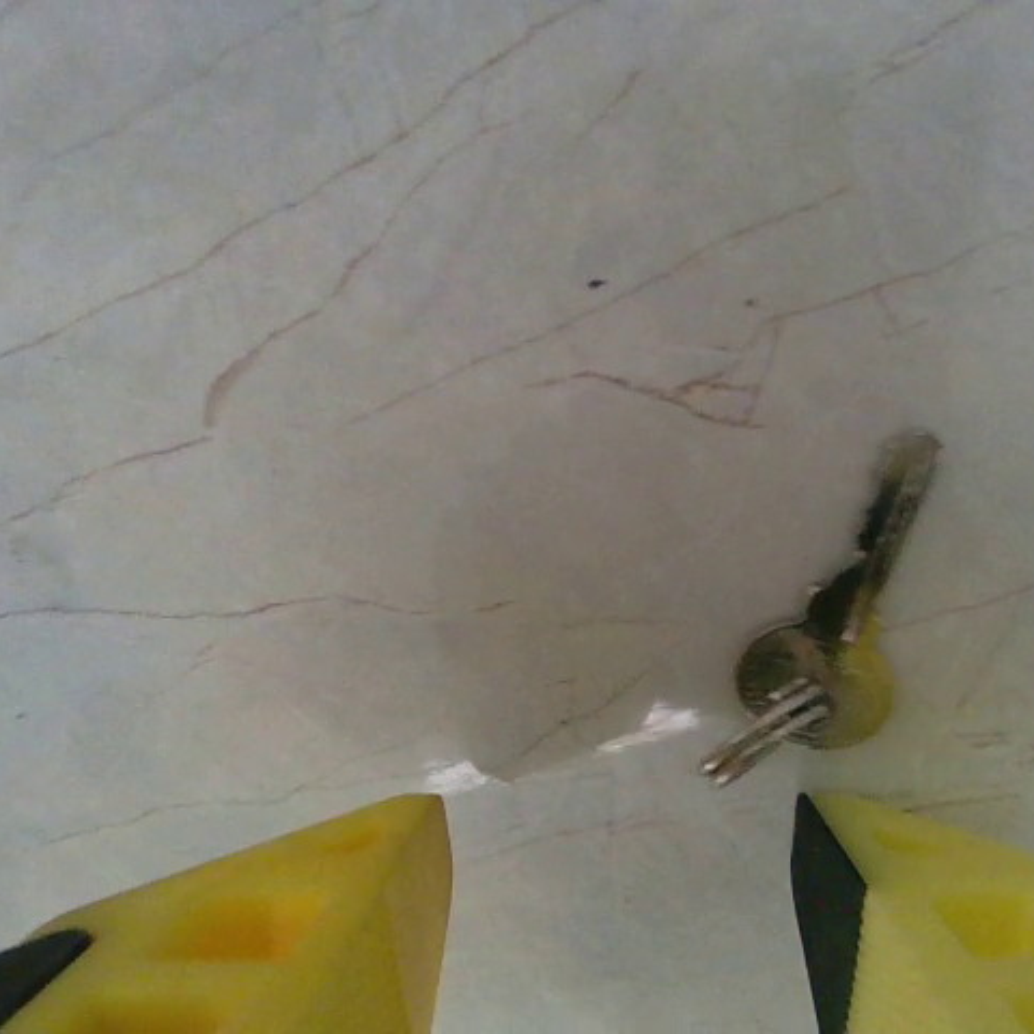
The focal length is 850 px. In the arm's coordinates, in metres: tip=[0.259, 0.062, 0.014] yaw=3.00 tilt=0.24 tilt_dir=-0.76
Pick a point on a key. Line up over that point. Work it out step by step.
Key: pixel (813, 679)
Going straight down, the gripper lands at: (630, 807)
Offset right in the picture: about 0.020 m
Offset up in the picture: about 0.019 m
Picture right, in the arm's axes = (cos(yaw), sin(yaw)) = (cos(3.00), sin(3.00)) = (-0.990, 0.141)
Picture up, in the arm's axes = (-sin(yaw), cos(yaw)) = (-0.141, -0.990)
Move = offset right * picture right + offset up * picture up = 0.020 * (-0.990, 0.141) + 0.019 * (-0.141, -0.990) = (-0.022, -0.016) m
Goal = tip + move = (0.259, 0.062) + (-0.022, -0.016) = (0.237, 0.046) m
Length of the move = sqrt((-0.022)^2 + (-0.016)^2) = 0.027 m
Lined up to begin with (within 0.02 m)? 0.027 >= 0.02, so no
